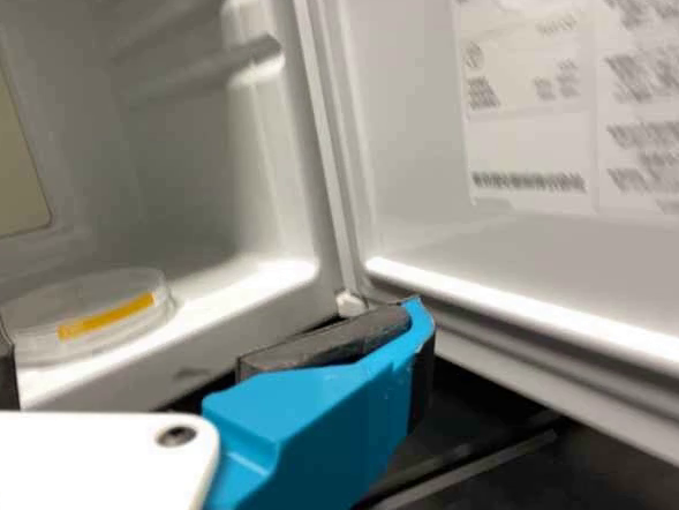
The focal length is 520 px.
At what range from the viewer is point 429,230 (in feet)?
0.828

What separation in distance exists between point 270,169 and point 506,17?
19.4cm

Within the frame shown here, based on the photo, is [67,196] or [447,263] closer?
[447,263]

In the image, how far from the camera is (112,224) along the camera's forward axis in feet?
1.673

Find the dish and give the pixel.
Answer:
[87, 312]

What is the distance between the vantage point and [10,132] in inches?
17.62

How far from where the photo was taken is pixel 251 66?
32.4 cm

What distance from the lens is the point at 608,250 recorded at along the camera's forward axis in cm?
17.3

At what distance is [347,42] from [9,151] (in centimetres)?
34.0

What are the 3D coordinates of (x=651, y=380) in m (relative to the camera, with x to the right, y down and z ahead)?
(0.101, 0.040, 0.167)

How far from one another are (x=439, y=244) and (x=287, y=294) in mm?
118

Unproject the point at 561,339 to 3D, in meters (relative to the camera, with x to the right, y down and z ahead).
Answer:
(0.082, 0.031, 0.190)

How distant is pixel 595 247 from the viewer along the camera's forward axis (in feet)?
0.580

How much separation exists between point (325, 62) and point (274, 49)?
1.59 inches

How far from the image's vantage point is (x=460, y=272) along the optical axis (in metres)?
0.240

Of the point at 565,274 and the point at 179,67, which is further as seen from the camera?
the point at 179,67

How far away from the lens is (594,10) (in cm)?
15.3

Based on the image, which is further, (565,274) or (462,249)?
(462,249)
